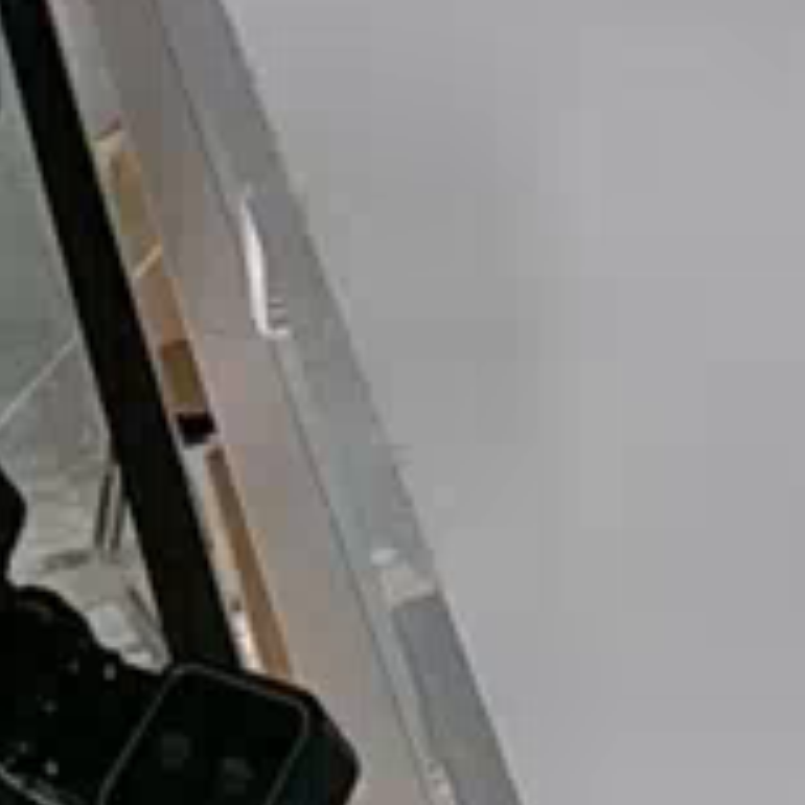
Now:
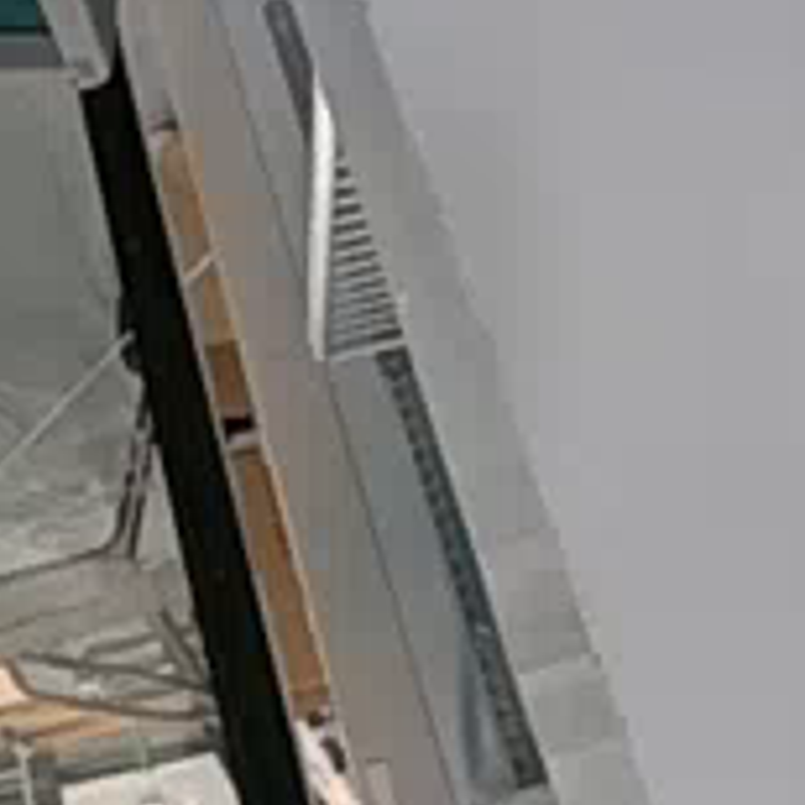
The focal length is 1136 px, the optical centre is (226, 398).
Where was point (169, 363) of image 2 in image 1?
[121, 361]
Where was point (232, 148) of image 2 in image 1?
[177, 143]
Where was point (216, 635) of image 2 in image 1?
[180, 627]
